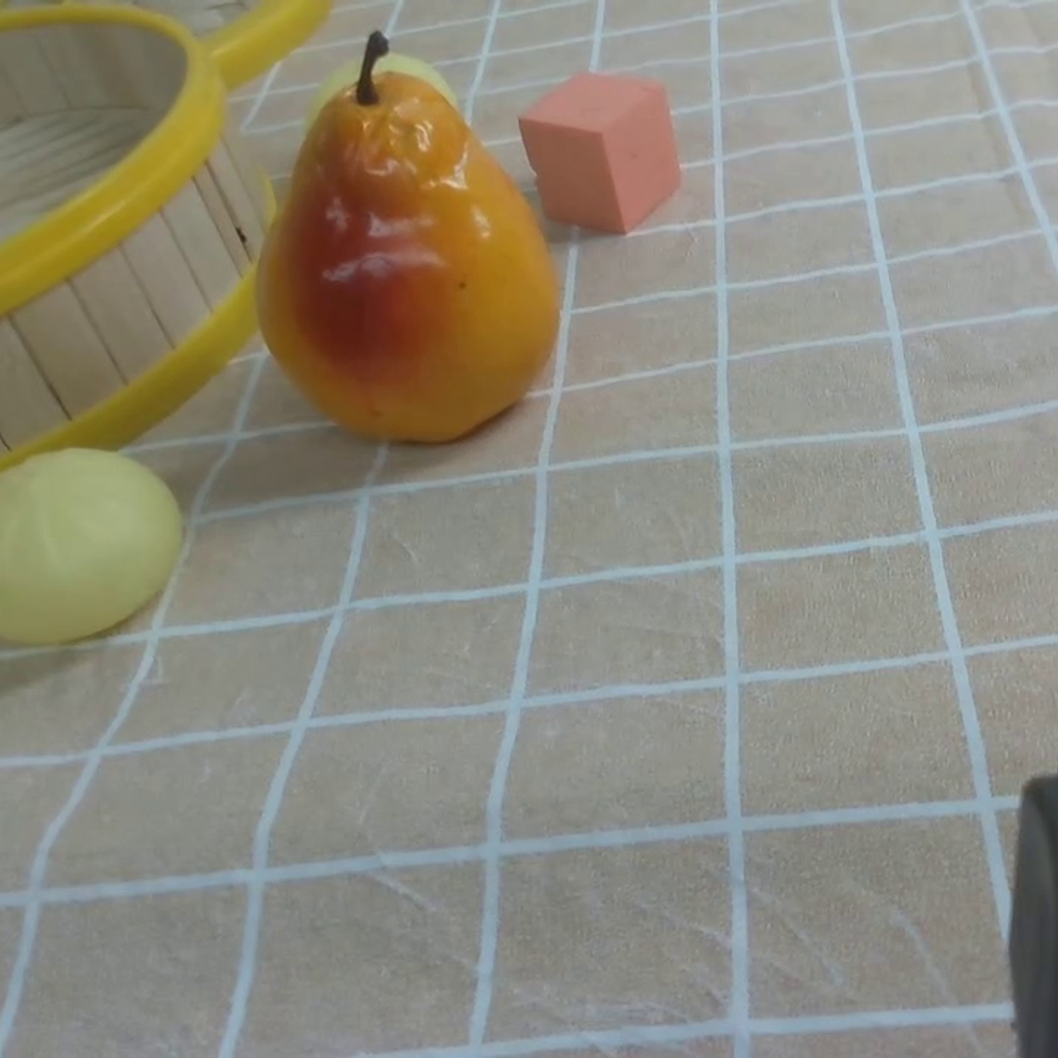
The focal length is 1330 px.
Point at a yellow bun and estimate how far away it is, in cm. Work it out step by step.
Pixel: (63, 545)
Edge pixels: (22, 463), (105, 630)
Size in pixels = √((105 − 22)² + (630 − 463)²) = 186 px
Physical size ≈ 4.5 cm
Distance from the camera = focal length × physical size / size in pixels = 1330 × 4.5 / 186 = 32.2 cm
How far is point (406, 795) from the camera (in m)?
0.278
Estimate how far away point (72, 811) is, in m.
0.292
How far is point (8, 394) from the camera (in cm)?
36.8
